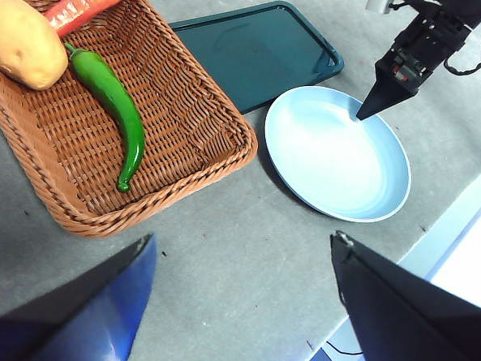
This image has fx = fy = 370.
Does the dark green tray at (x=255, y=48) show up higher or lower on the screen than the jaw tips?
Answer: Higher.
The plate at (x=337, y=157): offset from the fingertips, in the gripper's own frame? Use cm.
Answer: 11.7 centimetres to the right, 7.9 centimetres down, 33.3 centimetres forward.
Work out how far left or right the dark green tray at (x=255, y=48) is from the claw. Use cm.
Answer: 1.5 centimetres to the right.
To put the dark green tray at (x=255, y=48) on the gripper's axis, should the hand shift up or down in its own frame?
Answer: Up.
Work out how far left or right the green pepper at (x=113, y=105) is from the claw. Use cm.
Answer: 13.0 centimetres to the left.
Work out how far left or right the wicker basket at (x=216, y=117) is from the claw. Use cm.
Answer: 3.1 centimetres to the left.
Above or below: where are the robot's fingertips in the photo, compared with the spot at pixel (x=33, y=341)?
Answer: Above.
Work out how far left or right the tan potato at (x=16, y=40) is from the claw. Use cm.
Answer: 20.4 centimetres to the left.
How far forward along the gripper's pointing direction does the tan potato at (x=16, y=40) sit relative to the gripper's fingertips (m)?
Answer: 0.234 metres.
